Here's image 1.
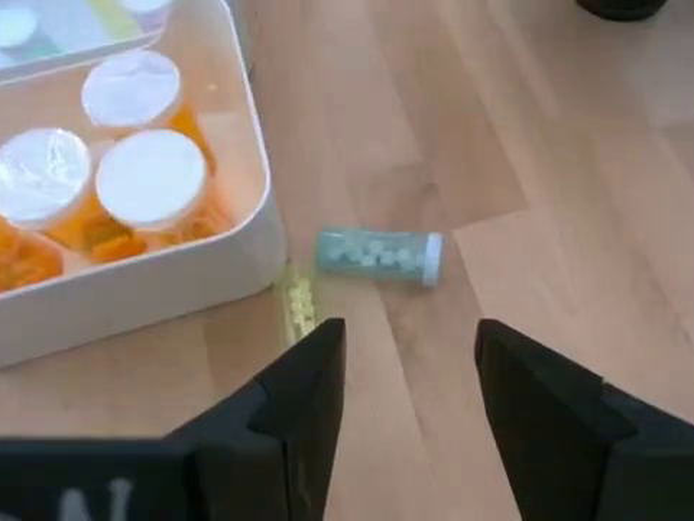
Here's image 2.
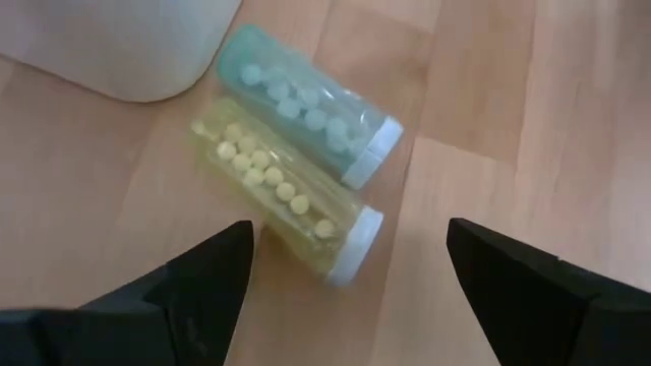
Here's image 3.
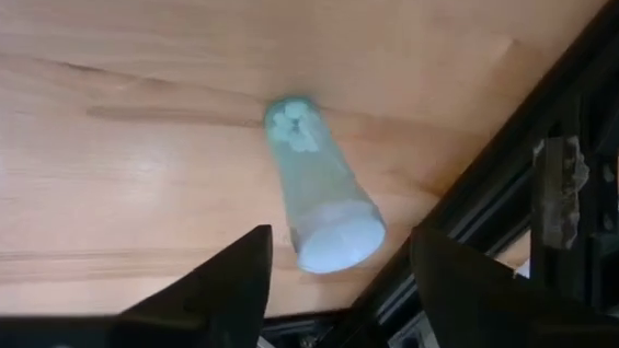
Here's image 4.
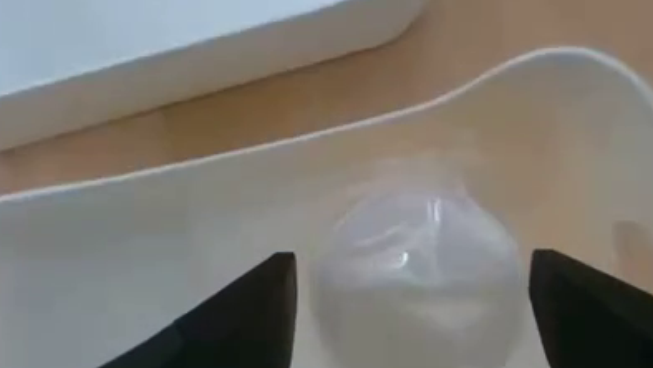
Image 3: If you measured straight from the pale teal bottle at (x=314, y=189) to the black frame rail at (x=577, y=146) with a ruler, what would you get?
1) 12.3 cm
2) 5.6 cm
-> 1
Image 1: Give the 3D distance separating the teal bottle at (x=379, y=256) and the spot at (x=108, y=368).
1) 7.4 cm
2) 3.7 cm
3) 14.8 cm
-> 3
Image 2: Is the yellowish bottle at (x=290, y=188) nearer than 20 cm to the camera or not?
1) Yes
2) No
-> 1
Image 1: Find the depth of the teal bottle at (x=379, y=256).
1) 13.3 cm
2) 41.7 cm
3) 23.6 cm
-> 3
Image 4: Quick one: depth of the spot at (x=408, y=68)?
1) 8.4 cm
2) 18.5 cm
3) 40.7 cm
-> 2
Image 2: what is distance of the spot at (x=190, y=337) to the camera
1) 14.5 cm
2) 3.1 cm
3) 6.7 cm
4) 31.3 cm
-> 3
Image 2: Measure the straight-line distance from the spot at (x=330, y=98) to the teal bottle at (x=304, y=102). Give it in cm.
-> 0.9 cm
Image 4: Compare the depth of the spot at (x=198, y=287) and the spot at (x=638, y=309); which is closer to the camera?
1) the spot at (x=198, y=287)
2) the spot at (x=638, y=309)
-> 2
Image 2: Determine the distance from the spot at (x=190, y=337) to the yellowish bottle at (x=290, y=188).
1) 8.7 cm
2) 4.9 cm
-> 2
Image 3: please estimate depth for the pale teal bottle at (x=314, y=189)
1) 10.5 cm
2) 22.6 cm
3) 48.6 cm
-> 1
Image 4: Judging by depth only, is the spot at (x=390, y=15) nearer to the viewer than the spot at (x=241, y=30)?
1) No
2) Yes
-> 1
